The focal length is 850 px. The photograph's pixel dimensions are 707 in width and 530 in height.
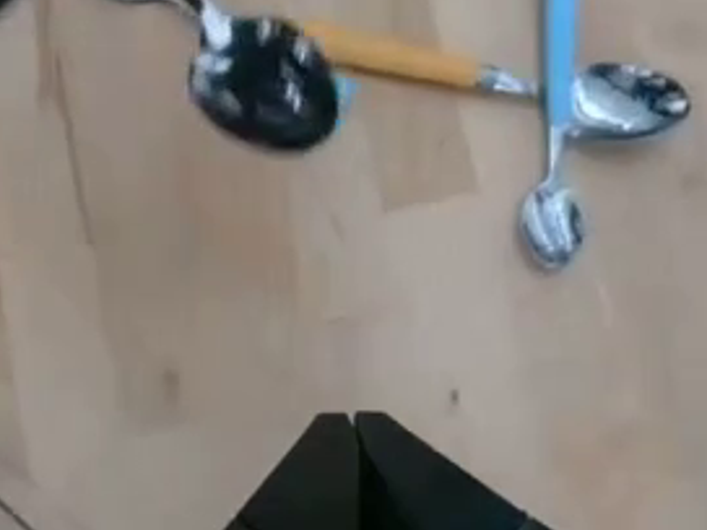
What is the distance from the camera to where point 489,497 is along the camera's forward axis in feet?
0.263

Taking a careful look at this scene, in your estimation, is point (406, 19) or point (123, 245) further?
point (406, 19)

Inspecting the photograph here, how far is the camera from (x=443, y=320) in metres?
0.398

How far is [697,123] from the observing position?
0.424m

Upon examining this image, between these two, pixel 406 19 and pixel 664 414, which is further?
pixel 406 19

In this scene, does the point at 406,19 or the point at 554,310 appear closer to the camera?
the point at 554,310

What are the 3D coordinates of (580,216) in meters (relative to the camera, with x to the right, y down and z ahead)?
(0.104, -0.022, 0.406)

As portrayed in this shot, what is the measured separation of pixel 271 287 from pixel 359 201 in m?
0.059

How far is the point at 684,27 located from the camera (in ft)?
1.425

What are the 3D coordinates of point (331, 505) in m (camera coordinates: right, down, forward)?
(-0.002, 0.022, 0.076)

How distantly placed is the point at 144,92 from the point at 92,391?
0.150 m

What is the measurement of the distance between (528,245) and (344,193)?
0.294 feet

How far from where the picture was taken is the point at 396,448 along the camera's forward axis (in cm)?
9.3

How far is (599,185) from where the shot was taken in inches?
16.34

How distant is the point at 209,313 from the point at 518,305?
145mm

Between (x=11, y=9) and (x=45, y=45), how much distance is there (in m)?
0.028

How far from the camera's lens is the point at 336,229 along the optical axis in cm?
40.4

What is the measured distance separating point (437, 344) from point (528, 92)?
0.130 metres

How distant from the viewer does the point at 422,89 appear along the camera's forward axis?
420 mm

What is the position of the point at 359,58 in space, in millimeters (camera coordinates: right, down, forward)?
(2, -100, 417)

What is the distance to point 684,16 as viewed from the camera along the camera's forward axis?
1.428ft
